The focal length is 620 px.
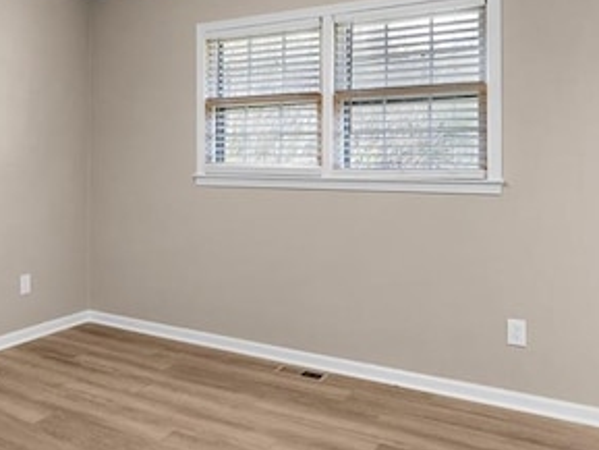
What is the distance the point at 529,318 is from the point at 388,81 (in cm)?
140

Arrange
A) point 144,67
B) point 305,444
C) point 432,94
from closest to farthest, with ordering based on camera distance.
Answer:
1. point 305,444
2. point 432,94
3. point 144,67

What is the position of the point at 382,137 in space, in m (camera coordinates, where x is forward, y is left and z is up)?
(3.65, -0.45, 0.51)

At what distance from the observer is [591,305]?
327cm

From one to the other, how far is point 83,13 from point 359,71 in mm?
2129

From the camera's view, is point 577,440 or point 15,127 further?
point 15,127

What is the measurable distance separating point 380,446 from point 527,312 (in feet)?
3.42

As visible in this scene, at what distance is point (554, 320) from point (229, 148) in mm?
2034

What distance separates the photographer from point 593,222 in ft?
10.6

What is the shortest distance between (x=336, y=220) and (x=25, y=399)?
6.39ft

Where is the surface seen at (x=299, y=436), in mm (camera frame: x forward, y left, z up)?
(2923, 31, -915)

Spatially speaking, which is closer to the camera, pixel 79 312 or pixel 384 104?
pixel 384 104

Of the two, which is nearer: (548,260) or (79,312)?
(548,260)

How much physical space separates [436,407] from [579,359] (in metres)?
0.68

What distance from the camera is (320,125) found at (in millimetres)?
3776

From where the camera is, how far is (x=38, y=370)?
3.45 meters

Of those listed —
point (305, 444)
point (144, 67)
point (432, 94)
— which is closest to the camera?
point (305, 444)

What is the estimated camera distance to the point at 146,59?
163 inches

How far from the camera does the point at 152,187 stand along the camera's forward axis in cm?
421

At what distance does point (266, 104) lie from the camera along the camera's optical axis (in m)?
3.92

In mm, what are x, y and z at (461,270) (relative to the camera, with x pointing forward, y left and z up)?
(3479, -792, -210)

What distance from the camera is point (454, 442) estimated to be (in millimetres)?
2996

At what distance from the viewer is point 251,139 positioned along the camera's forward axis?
13.2ft
